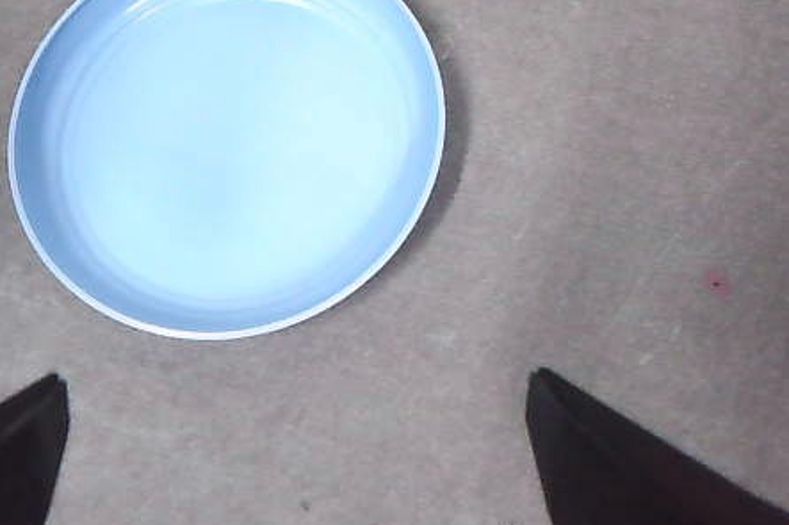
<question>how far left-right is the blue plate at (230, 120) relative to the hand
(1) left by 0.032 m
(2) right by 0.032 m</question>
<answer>(1) left by 0.032 m</answer>
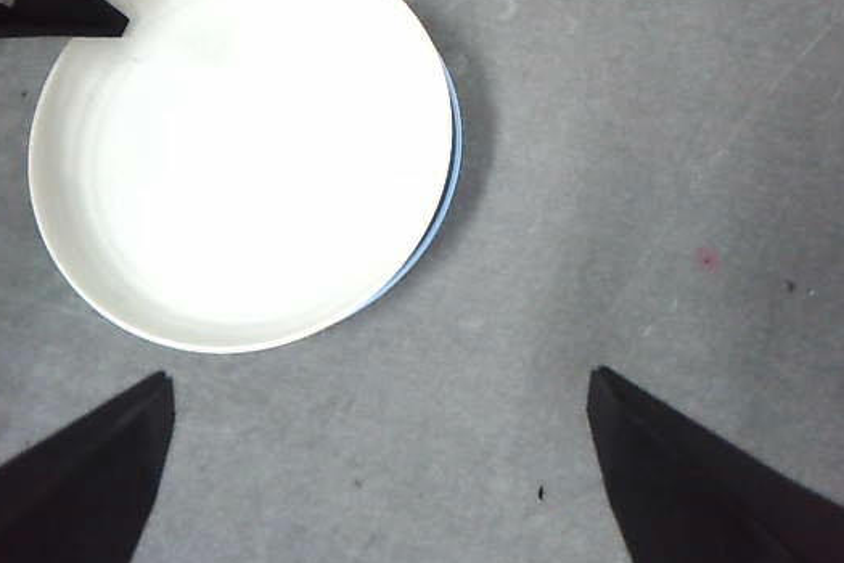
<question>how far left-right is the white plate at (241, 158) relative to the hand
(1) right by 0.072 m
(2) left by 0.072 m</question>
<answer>(2) left by 0.072 m</answer>
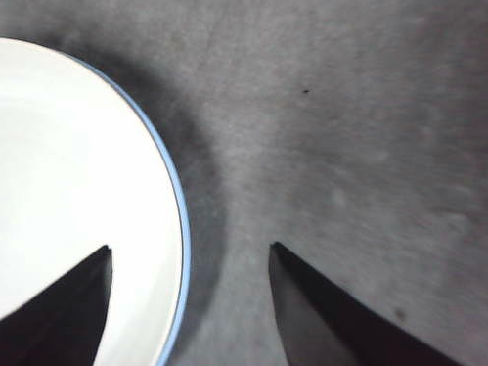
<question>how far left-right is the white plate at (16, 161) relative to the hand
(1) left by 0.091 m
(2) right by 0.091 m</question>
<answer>(1) left by 0.091 m</answer>
